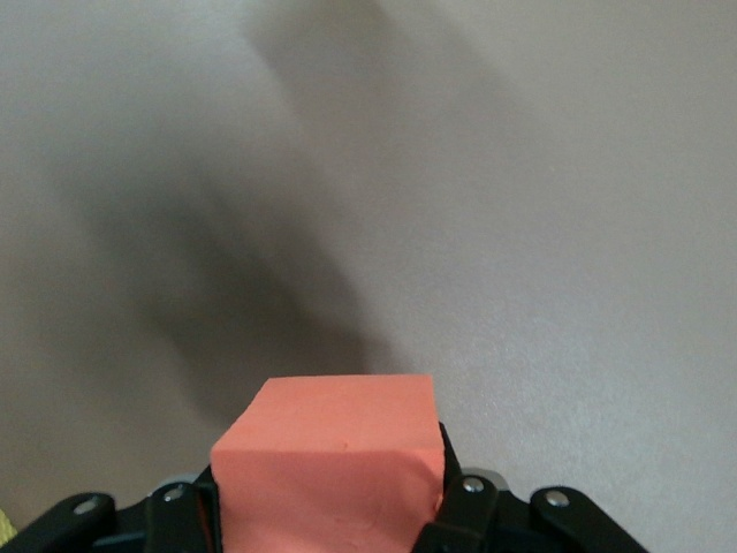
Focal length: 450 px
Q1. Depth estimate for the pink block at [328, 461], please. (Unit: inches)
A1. Roughly 4.4 inches from the viewpoint.

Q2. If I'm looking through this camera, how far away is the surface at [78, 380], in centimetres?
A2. Estimated at 22.9 centimetres.

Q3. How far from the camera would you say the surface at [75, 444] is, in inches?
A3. Around 9.0 inches.

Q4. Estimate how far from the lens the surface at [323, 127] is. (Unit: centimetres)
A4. Close to 22.9 centimetres.

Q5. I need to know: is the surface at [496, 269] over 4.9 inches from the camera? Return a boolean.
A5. True

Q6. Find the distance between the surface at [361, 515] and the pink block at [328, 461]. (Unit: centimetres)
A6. That's roughly 1.7 centimetres.

